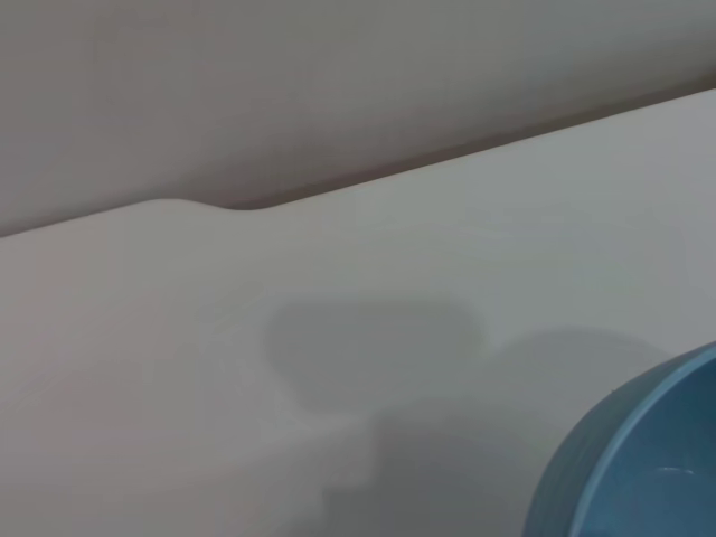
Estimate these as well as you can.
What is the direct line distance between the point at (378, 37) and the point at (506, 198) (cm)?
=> 11.0 centimetres.
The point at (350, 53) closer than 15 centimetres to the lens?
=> No.
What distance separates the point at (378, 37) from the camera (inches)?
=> 14.0 inches.
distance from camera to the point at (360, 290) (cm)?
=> 35.1 centimetres.
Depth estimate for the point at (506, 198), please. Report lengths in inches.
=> 14.9 inches.
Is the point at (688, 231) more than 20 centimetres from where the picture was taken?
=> Yes.
